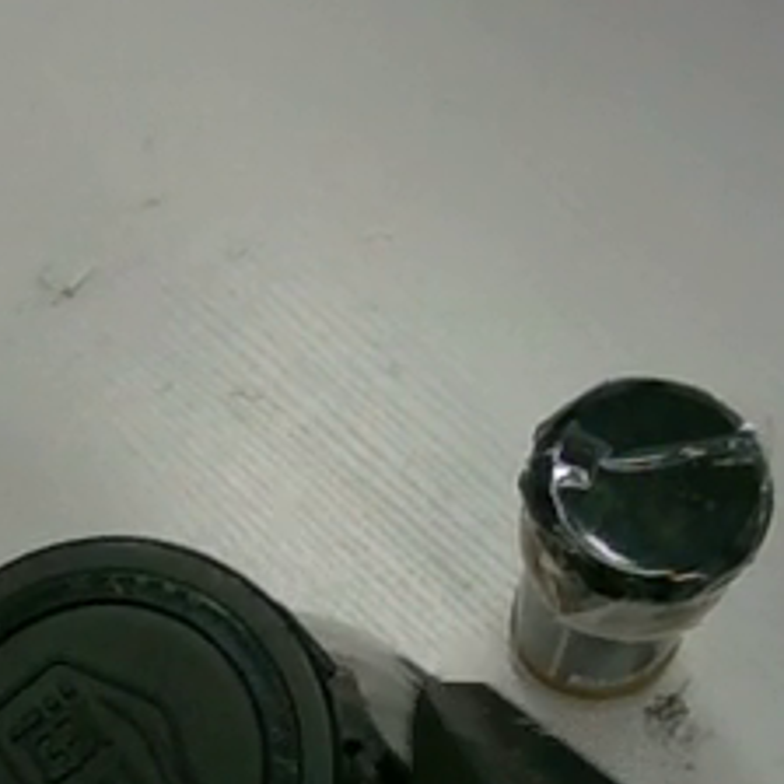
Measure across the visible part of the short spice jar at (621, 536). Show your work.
True span: about 4.0 cm
Edge pixels: (520, 531), (761, 545)
Span in the image = sqrt((761 - 520)^2 + (545 - 531)^2) = 241 px
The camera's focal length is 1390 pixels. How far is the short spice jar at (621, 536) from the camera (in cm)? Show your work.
Distance = focal length * true span / span in the image = 1390 * 4.0 / 241 = 23.1 cm
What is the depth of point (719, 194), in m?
0.361
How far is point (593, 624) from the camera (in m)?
0.255
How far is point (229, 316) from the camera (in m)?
0.369
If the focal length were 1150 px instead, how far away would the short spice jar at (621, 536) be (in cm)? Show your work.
Distance = focal length * true span / span in the image = 1150 * 4.0 / 241 = 19.1 cm
